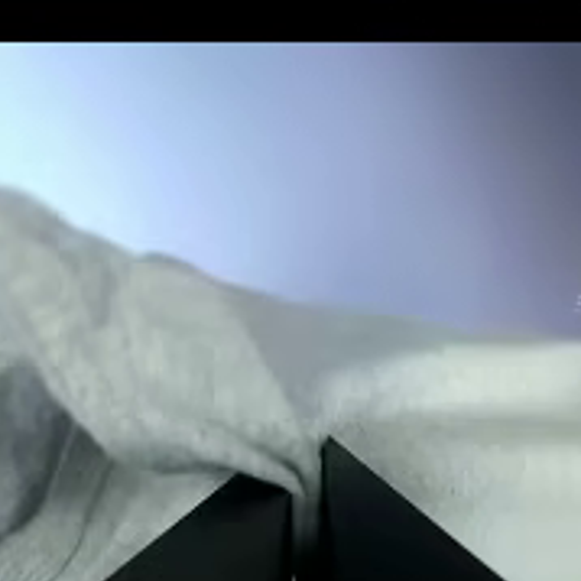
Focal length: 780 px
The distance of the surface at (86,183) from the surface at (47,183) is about 1.3 centimetres.
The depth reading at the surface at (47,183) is 26.2 centimetres.
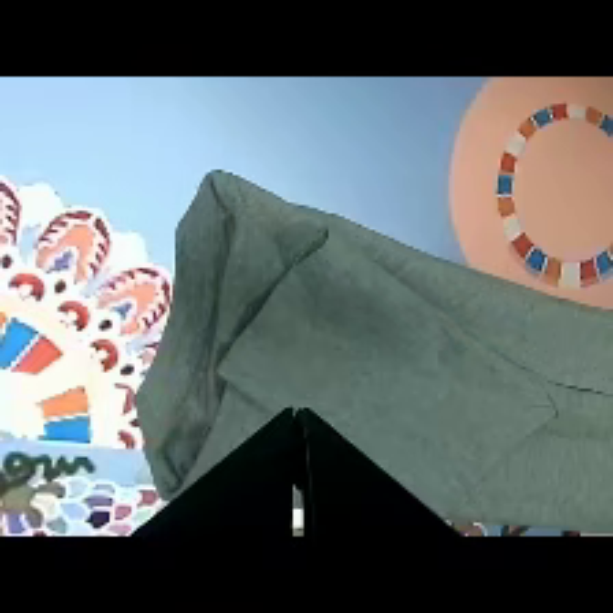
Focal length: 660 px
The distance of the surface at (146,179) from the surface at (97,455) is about 17.6 centimetres.
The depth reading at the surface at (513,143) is 49.5 centimetres.
